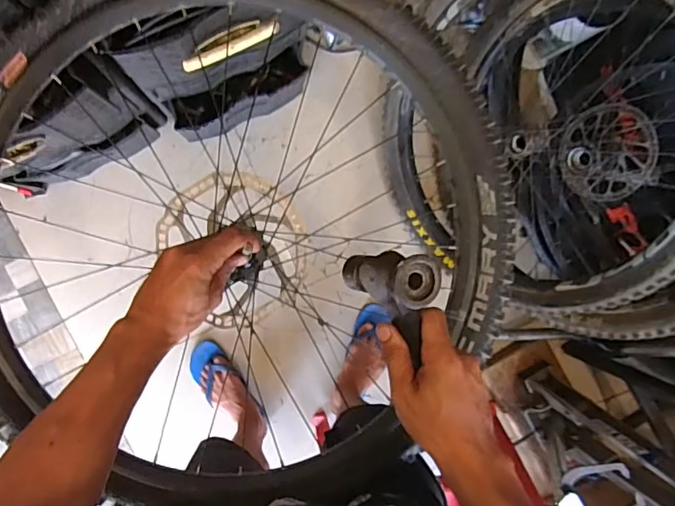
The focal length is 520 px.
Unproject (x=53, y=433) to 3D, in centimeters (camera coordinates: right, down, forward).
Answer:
(-22.0, 14.1, 36.2)

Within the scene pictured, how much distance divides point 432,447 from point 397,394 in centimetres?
5.2

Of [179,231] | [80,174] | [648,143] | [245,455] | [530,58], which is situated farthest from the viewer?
[530,58]

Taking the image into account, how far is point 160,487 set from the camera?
57.8 centimetres

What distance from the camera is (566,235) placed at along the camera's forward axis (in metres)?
1.376

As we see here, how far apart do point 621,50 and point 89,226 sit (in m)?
1.123

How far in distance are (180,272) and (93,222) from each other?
88.1 centimetres

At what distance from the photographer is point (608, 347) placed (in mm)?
1197

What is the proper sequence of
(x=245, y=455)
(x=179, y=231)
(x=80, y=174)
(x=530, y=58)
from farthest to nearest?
(x=530, y=58)
(x=80, y=174)
(x=245, y=455)
(x=179, y=231)

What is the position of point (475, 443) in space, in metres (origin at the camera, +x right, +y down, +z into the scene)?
(0.111, 0.158, 0.429)

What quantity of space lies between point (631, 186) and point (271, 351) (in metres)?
0.834

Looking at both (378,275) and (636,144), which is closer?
(378,275)

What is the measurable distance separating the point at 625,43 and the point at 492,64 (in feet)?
0.788

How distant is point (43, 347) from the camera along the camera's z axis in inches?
46.85

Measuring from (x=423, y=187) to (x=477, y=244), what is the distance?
609mm

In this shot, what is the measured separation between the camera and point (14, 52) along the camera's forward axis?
0.520 metres

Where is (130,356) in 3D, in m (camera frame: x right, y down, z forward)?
(-0.183, 0.092, 0.427)

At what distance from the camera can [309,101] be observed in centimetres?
126.0

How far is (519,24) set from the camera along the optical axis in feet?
3.544

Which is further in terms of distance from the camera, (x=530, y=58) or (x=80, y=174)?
(x=530, y=58)

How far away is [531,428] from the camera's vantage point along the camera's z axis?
4.270 feet

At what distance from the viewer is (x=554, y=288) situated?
42.09 inches

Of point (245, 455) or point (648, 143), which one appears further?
point (648, 143)
